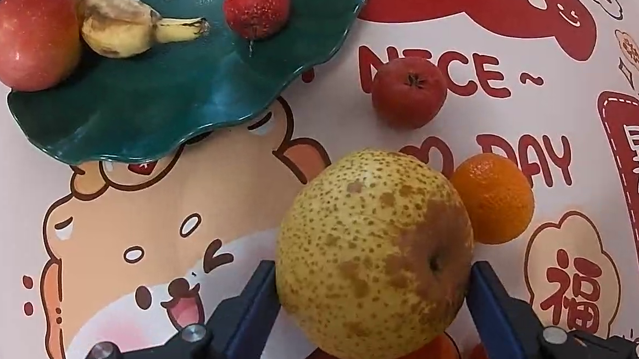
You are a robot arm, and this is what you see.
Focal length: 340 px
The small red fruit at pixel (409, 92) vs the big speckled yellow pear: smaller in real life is the small red fruit.
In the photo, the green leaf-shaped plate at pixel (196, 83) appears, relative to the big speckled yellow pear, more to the left.
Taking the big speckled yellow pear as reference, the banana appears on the left side in the photo.
